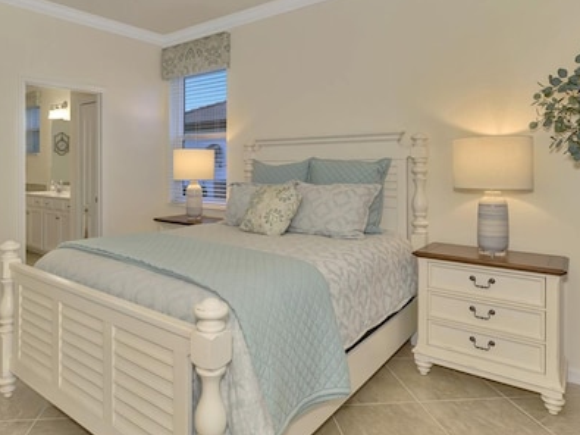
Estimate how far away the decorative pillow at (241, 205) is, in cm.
326.8
